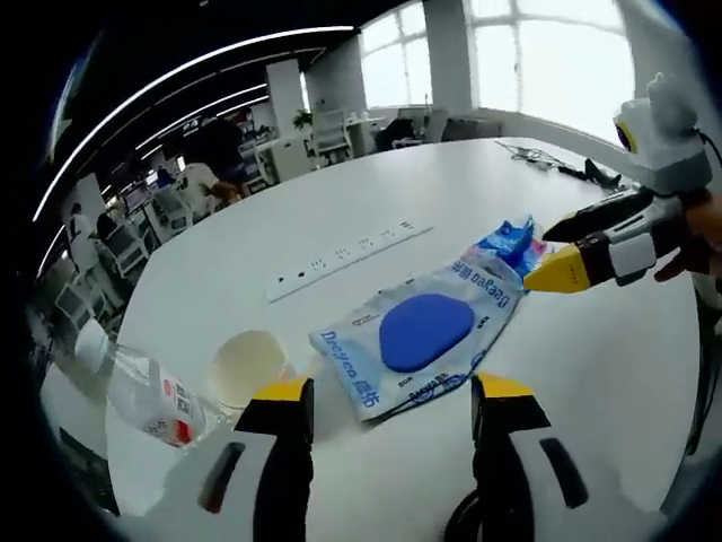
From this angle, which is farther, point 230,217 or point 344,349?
point 230,217

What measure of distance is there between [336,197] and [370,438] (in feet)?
1.726

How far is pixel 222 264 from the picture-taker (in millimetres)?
402

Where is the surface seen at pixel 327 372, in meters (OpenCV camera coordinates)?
(-0.058, 0.093, 0.224)

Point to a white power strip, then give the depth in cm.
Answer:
(350, 248), 37.9 cm

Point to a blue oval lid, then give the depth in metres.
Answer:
[424,334], 0.231 metres

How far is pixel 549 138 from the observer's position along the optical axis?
4.887 feet

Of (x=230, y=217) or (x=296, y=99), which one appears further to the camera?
(x=296, y=99)

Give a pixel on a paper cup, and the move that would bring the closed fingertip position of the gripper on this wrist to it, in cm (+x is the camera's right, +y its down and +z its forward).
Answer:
[252,364], offset (-10.4, 1.7, 3.7)

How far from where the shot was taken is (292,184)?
714 mm

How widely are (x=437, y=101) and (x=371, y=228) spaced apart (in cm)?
295.4

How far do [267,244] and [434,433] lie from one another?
1.398 feet

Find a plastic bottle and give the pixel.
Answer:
(142, 390)

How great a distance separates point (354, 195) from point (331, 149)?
8.713ft

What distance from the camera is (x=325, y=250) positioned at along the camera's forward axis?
1.263 ft

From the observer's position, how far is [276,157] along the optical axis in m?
2.322

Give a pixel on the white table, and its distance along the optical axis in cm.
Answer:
(339, 191), 58.6 cm

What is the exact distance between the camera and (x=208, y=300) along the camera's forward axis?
12.77 inches

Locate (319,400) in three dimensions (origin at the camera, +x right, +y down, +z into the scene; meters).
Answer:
(-0.062, 0.114, 0.200)

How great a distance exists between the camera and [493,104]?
181.9 centimetres

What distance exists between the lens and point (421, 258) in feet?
1.125

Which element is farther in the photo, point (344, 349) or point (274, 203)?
point (274, 203)
